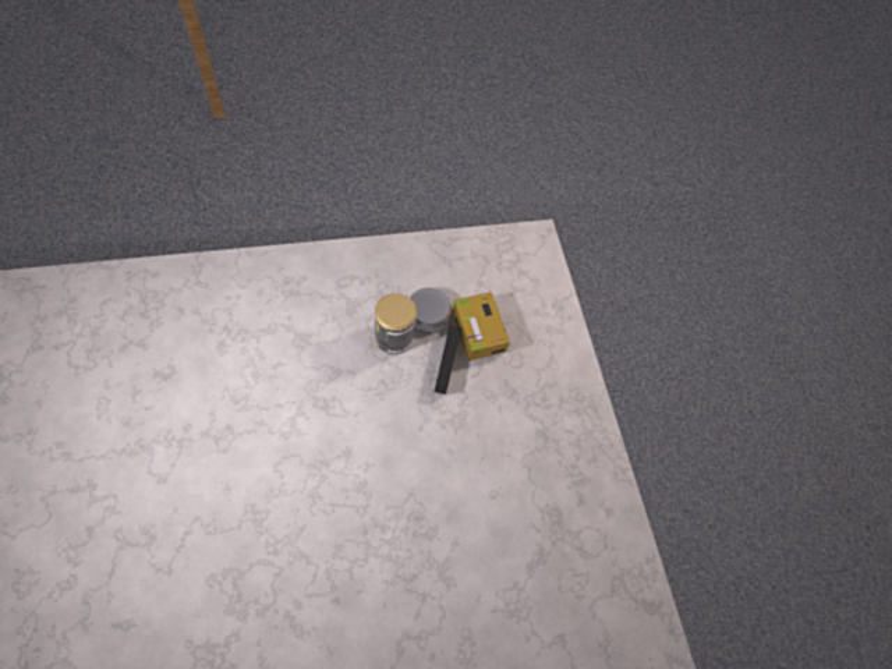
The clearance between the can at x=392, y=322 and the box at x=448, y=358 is 0.061 m.
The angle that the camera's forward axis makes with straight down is 27°.
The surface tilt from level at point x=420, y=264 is 0°.
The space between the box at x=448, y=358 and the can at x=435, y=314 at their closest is 0.013 m.
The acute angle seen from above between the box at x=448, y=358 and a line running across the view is 78°.
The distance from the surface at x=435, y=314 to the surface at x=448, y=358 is 0.096 m.
